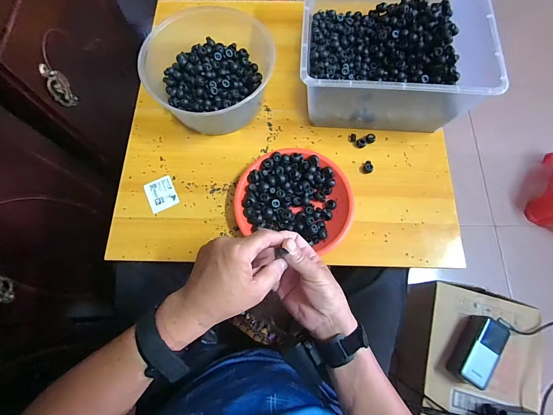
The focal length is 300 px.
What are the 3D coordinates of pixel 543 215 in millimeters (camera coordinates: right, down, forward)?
(867, 26, 966)

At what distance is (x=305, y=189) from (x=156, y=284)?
0.300 m

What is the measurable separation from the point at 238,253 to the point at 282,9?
620 millimetres

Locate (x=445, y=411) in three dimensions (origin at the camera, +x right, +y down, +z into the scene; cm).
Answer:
(31.6, 38.0, 55.5)

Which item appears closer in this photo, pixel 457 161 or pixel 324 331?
pixel 324 331

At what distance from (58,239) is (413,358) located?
32.71 inches

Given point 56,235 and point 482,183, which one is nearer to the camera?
point 56,235

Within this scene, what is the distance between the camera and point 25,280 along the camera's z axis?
0.534 meters

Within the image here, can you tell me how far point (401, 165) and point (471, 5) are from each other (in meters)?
0.288

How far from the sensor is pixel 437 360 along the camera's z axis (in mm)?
594

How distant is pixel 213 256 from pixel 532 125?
184.4cm

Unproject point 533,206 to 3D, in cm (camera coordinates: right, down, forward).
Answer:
(84.5, -0.4, 97.7)

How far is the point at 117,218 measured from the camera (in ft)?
1.687

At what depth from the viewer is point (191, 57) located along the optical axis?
55.8cm

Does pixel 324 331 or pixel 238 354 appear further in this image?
pixel 238 354

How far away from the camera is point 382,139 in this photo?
1.843ft

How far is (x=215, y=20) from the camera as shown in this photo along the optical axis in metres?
0.565

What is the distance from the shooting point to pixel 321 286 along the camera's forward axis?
361mm

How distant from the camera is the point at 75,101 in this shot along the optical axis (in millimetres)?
558

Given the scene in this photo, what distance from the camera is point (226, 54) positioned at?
1.874 feet

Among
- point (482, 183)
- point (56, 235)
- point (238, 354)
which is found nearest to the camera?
point (238, 354)

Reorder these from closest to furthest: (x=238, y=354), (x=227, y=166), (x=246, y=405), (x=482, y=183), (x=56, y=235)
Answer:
(x=246, y=405)
(x=238, y=354)
(x=227, y=166)
(x=56, y=235)
(x=482, y=183)

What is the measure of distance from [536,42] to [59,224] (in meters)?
2.057
